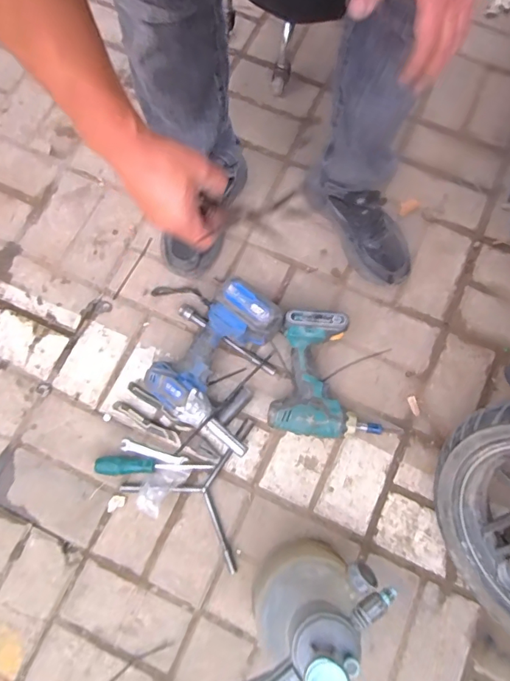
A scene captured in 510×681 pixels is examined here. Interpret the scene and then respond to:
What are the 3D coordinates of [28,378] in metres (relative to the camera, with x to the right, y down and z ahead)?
(-0.393, 0.066, 0.818)

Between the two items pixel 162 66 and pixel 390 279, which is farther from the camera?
pixel 390 279

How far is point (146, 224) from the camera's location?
0.895 metres

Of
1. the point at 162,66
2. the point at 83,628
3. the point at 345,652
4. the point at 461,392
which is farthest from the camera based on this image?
the point at 461,392

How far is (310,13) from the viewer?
0.845 meters

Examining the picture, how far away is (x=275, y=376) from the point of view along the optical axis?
82.2cm

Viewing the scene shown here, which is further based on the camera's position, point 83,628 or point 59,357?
point 59,357

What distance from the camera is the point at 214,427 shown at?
0.756 metres

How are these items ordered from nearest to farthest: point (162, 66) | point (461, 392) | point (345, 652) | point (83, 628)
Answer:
point (345, 652) < point (162, 66) < point (83, 628) < point (461, 392)

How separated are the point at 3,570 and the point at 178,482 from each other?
0.972 feet

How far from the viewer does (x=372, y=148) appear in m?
0.653

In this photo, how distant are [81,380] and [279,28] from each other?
2.759 feet

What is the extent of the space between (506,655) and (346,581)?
0.340 metres

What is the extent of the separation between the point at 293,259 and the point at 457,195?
0.345 m

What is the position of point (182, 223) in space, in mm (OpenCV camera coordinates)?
(-68, -110, 441)

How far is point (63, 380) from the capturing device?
32.27 inches

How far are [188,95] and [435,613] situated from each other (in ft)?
2.736

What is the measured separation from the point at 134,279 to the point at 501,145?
767mm

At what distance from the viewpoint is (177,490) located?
759 millimetres

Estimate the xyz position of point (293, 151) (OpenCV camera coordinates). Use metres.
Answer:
(0.075, -0.373, 0.933)

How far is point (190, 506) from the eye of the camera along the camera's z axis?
2.497 ft

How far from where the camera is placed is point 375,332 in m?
0.842

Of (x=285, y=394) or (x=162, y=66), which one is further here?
(x=285, y=394)
